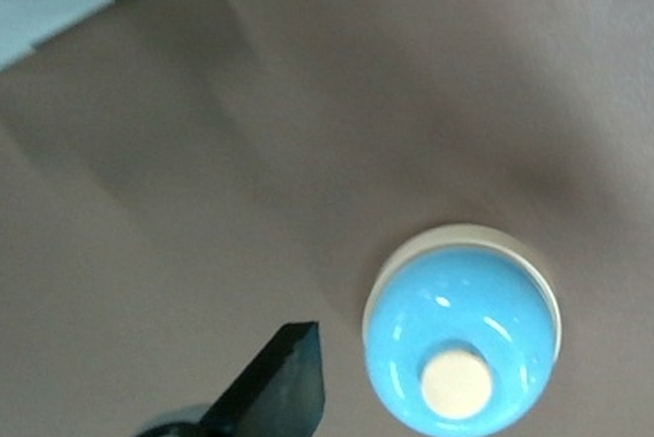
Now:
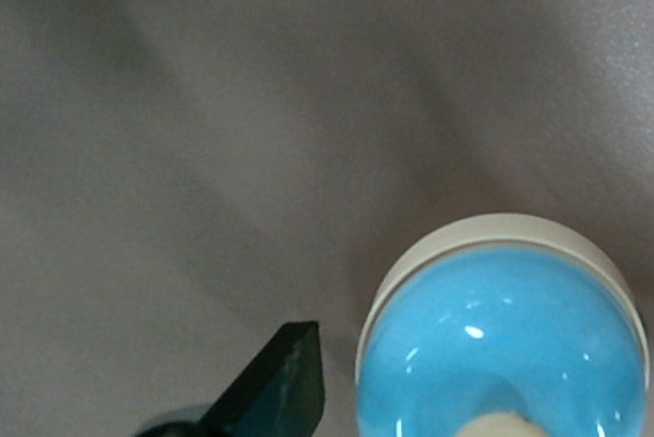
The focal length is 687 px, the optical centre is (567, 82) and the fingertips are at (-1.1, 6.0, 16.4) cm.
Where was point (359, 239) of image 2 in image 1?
[365, 243]
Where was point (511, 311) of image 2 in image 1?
[468, 290]
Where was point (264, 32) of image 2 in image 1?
[304, 104]
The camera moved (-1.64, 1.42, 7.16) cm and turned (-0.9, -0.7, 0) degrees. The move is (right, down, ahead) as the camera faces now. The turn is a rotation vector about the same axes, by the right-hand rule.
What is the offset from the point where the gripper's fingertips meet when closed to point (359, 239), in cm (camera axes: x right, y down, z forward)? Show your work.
Same point in image 1: (365, 243)
Lens distortion: small, but the shift is too small to rely on once the turn is undone
Depth by eye ≈ 15.1 cm
Right of the camera = (x − centre x) × depth / focal length = (359 − 567) × 15.1 / 687 = -4.6 cm
Down from the camera = (y − centre y) × depth / focal length = (239 − 82) × 15.1 / 687 = 3.5 cm
Offset = (right, down, depth) − fingertips = (-4.6, 3.5, 15.1) − (-1.1, 6.0, 16.4) = (-3.5, -2.5, -1.3) cm
Between the fingers? no
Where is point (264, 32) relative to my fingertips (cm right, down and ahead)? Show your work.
Same point in image 1: (304, 104)
Lens distortion: small
With the camera's turn undone = (304, 104) rotated by (0.9, 0.7, 0) degrees = (314, 93)
Shift in y = 93 − 32 = 61 px
Pixels from centre = 93 − 82 = 11 px
Depth = (focal length × move down − pixels from centre × move ahead) / shift = (687 × 1.42 − 11 × 7.16) / 61 = (975.54 − 78.76) / 61 = 896.78 / 61 = 14.7 cm
Right of the camera = (x − centre x) × depth / focal length = (264 − 567) × 14.7 / 687 = -6.5 cm
Down from the camera = (y − centre y) × depth / focal length = (32 − 82) × 14.7 / 687 = -1.1 cm
Offset = (right, down, depth) − fingertips = (-6.5, -1.1, 14.7) − (-1.1, 6.0, 16.4) = (-5.4, -7.1, -1.7) cm
Between the fingers? no
